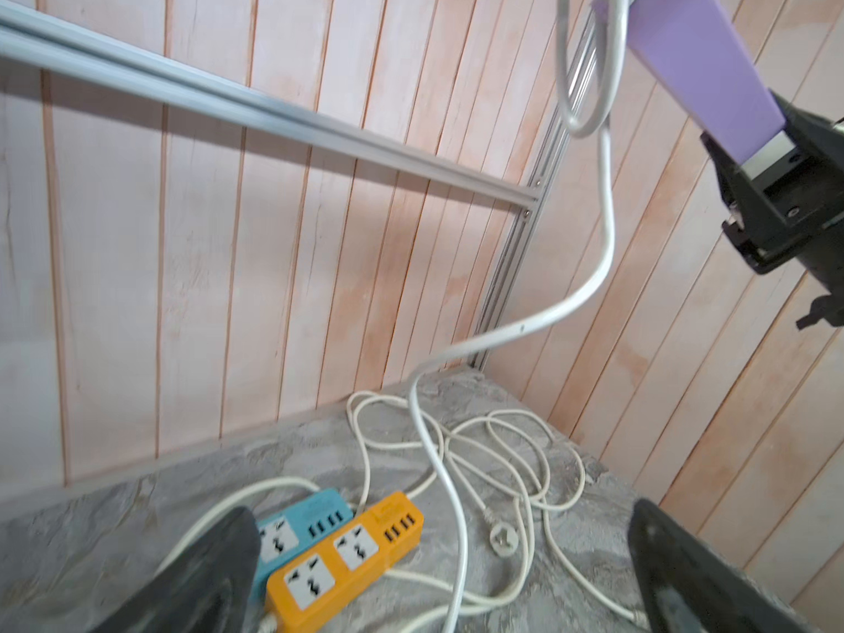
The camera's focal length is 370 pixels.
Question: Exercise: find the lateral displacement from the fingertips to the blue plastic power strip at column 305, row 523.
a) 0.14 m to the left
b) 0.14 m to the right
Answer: a)

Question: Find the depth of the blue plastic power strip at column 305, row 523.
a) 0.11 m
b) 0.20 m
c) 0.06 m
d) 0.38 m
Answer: d)

